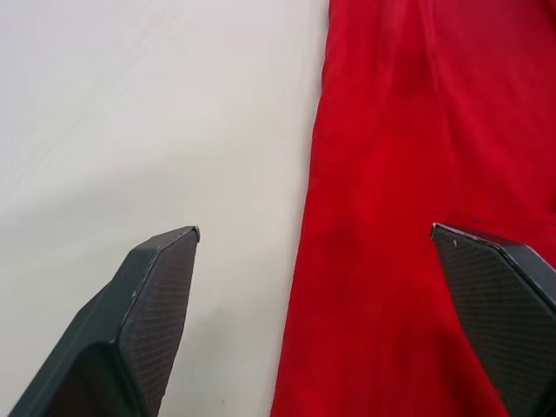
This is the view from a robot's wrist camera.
Of the spot at pixel column 327, row 391 and the spot at pixel column 340, row 82, the more remote from the camera is the spot at pixel column 340, row 82.
From the lens, the spot at pixel column 36, row 172 is about 17.5 cm away.
Looking at the spot at pixel column 340, row 360 and the spot at pixel column 354, row 30, what sits nearer the lens is the spot at pixel column 340, row 360.
